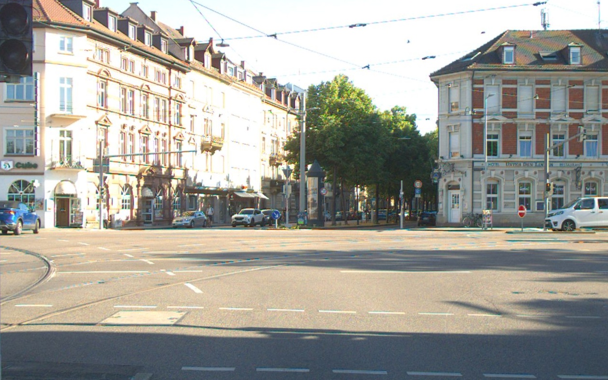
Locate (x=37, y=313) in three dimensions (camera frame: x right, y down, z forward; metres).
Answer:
(-3.44, 1.51, 10.00)

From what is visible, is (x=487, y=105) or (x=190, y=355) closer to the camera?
(x=190, y=355)

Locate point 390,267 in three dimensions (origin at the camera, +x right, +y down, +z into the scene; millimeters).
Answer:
(2024, 1711, 18017)

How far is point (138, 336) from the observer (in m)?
8.39

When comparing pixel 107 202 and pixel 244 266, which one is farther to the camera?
pixel 107 202

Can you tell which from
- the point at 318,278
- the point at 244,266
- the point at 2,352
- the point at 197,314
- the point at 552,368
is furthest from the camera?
the point at 244,266

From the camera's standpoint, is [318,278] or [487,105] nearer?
[318,278]

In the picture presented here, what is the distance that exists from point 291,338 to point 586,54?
5686 cm

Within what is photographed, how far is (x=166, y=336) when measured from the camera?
27.5ft

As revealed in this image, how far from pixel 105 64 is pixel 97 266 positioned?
155 feet

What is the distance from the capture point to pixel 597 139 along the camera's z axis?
58260mm

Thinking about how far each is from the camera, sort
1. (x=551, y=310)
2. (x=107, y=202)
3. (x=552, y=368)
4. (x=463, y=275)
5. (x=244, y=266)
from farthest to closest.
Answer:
(x=107, y=202), (x=244, y=266), (x=463, y=275), (x=551, y=310), (x=552, y=368)

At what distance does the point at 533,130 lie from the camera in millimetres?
57910

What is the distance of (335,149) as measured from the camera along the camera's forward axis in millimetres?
67817

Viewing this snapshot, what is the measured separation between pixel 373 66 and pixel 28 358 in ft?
58.8

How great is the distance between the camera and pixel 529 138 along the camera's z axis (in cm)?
5807

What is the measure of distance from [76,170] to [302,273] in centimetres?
4590

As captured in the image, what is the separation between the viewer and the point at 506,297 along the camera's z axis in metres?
12.6

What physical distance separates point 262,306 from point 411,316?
2.12 m

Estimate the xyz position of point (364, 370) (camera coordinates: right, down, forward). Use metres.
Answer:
(0.55, 1.55, 6.95)

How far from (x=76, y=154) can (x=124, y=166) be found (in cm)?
717

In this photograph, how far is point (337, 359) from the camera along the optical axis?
748 cm

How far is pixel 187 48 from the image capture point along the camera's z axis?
255 feet
